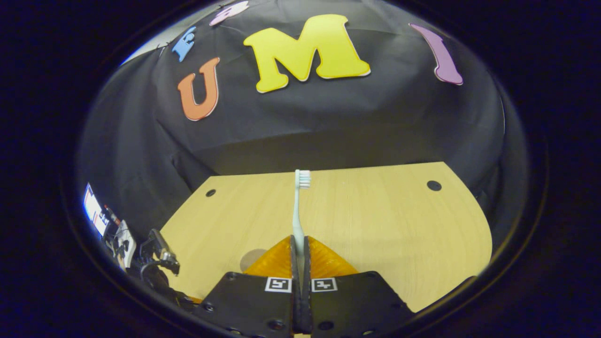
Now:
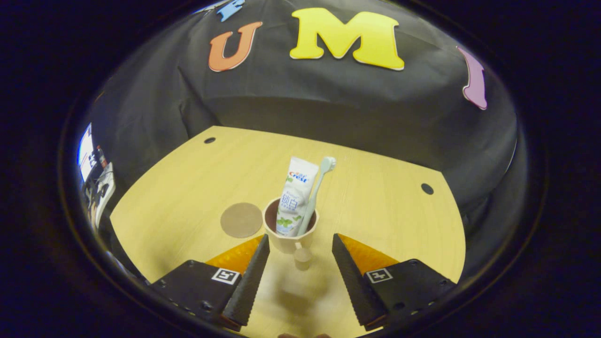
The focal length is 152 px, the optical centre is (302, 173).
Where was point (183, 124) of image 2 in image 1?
[181, 178]
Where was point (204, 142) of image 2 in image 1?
[206, 195]
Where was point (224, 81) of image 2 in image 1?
[205, 130]
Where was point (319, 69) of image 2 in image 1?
[290, 99]
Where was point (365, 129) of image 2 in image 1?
[355, 147]
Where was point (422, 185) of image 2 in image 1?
[428, 183]
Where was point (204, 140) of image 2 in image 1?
[205, 193]
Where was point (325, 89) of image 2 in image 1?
[302, 118]
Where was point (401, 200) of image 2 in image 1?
[411, 208]
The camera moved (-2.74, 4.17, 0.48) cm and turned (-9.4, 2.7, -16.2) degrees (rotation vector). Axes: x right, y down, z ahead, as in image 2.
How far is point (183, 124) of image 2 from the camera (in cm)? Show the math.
In image 1: (181, 178)
Lens distortion: too large to triangulate
Estimated depth ≈ 69.7 cm
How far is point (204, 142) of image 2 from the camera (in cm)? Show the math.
In image 1: (206, 195)
Lens distortion: too large to triangulate
Estimated depth ≈ 55.8 cm
